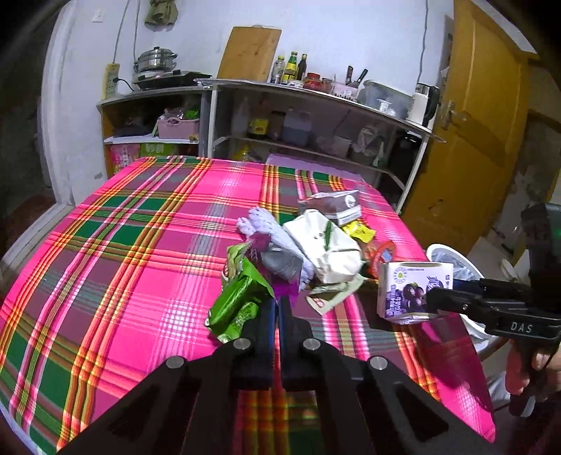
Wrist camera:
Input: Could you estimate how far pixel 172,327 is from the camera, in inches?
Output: Its depth is about 6.0 in.
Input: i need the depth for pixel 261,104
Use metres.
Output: Approximately 1.016 m.
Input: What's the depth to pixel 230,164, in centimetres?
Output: Its depth is about 43.4 cm.
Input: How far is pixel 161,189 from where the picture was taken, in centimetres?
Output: It's roughly 31.6 cm from the lens.
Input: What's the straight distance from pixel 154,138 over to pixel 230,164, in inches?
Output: My estimate is 31.5 in.
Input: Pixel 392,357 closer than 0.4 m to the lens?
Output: Yep.
